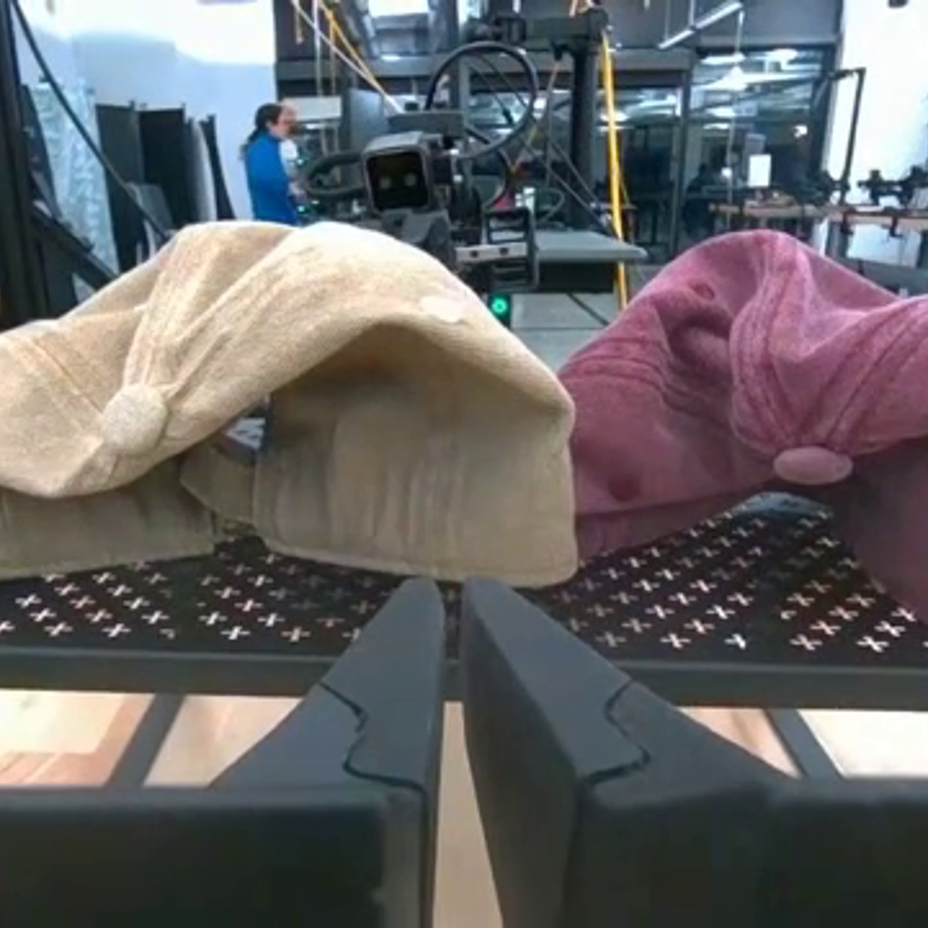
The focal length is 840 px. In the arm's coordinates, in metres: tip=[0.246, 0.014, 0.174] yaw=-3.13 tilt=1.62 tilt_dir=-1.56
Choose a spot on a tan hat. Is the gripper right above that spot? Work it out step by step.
Tan hat: pixel (52, 462)
Where the gripper would land: below the image
Gap right in the image ≈ -0.093 m
Gap up in the image ≈ 0.104 m
Image right, in the arm's axes = (cos(yaw), sin(yaw)) = (cos(-3.13), sin(-3.13)) = (-1.000, -0.012)
Image up, in the arm's axes = (-sin(yaw), cos(yaw)) = (0.012, -1.000)
Move = gap right × image right + gap up × image up = -0.093 × (-1.000, -0.012) + 0.104 × (0.012, -1.000) = (0.094, -0.103) m
New position = tip + move = (0.246, 0.014) + (0.094, -0.103) = (0.340, -0.089) m
Length of the move = √(0.094² + (-0.103)²) = 0.139 m
Lined up (within 0.02 m)? 0.139 ≥ 0.02, so no
